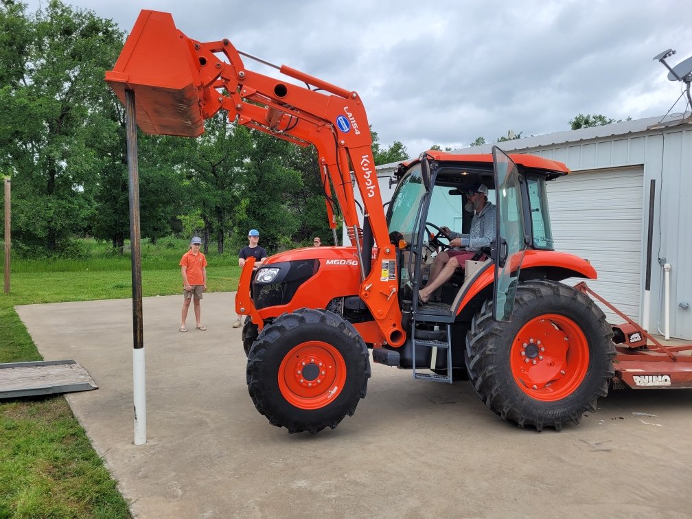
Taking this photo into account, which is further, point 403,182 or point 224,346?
point 224,346

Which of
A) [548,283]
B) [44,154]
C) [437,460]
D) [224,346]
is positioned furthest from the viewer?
[44,154]

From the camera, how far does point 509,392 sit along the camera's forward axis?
14.5 ft

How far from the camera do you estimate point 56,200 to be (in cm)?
2491

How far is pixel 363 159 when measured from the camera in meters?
4.70

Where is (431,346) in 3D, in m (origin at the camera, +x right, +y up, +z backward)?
(0.78, -0.79, -4.75)

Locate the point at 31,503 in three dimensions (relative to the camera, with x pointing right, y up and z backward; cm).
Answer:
(-189, -147, -313)

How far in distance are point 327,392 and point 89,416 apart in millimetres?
2362

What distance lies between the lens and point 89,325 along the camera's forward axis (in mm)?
9883

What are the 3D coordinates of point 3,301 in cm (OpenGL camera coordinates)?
(-820, -101, -1241)

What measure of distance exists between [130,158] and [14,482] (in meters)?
2.44

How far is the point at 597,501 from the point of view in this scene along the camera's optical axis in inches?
130

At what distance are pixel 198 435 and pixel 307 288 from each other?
1581mm

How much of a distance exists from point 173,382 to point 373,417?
259cm

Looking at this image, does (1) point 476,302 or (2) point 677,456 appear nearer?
(2) point 677,456

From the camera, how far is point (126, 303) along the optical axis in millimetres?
13031

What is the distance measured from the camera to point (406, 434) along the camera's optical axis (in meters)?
4.51

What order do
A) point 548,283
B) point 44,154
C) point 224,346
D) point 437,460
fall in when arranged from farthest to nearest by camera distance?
1. point 44,154
2. point 224,346
3. point 548,283
4. point 437,460

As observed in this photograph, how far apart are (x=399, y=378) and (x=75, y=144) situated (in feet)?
78.9

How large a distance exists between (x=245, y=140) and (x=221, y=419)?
30795 millimetres

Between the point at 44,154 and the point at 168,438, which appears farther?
the point at 44,154

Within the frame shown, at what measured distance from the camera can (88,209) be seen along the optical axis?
26.0 meters

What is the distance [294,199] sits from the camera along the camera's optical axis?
4400 centimetres
